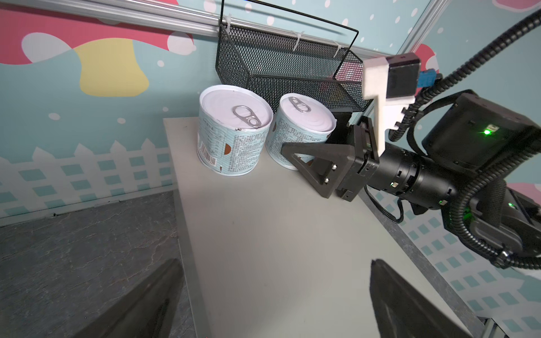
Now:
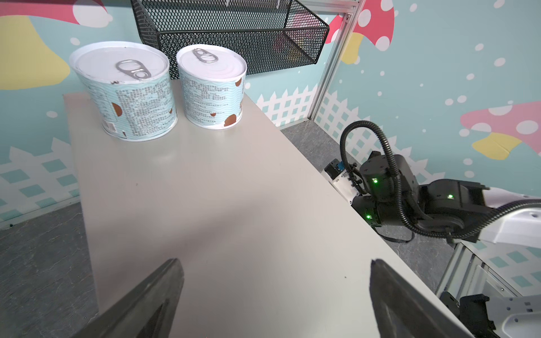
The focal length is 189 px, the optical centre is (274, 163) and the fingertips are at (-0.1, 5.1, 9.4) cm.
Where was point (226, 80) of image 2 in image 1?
[321, 133]
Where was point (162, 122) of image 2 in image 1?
[252, 161]
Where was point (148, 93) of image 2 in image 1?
[256, 139]
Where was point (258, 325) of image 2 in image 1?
out of view
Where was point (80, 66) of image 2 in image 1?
[206, 107]
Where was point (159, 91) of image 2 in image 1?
[262, 137]
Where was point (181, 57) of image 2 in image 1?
[281, 103]
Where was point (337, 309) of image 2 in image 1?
out of view
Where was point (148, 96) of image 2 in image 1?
[254, 141]
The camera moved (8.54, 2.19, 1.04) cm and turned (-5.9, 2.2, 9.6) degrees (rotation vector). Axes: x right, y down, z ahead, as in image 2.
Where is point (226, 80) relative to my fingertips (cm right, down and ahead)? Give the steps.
Same point in image 1: (321, 133)
Lens distortion: small
With the camera's turn undone = (321, 133) rotated by (5.9, -2.2, -9.6) degrees = (307, 106)
Parallax in x = 307 - 226 = 81 px
Pixels from centre = 307 - 274 = 33 px
Depth = (focal length · move right - pixels from centre · move ahead) / parallax = (189 · 8.54 - 33 · 1.04) / 81 = (1614.06 - 34.32) / 81 = 1579.74 / 81 = 19.5 cm
Right of the camera ≈ -4.9 cm
Down from the camera ≈ -7.9 cm
Offset = (right, down, depth) - fingertips = (-4.9, -7.9, 19.5) - (-0.1, 5.1, 9.4) = (-4.8, -13.0, 10.1) cm
If I closed now, would that point be between the fingertips? no
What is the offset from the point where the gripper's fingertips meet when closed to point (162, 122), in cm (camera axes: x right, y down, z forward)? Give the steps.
Same point in image 1: (252, 161)
Lens distortion: small
With the camera's turn undone = (252, 161) rotated by (5.9, -2.2, -9.6) degrees = (243, 146)
Parallax in x = 243 - 162 = 81 px
Pixels from centre = 243 - 274 = -31 px
Depth = (focal length · move right - pixels from centre · move ahead) / parallax = (189 · 8.54 - (-31) · 1.04) / 81 = (1614.06 - (-32.24)) / 81 = 1646.3 / 81 = 20.3 cm
Right of the camera ≈ -12.0 cm
Down from the camera ≈ -4.1 cm
Offset = (right, down, depth) - fingertips = (-12.0, -4.1, 20.3) - (-0.1, 5.1, 9.4) = (-11.9, -9.2, 10.9) cm
If I closed now, would that point be between the fingertips? no
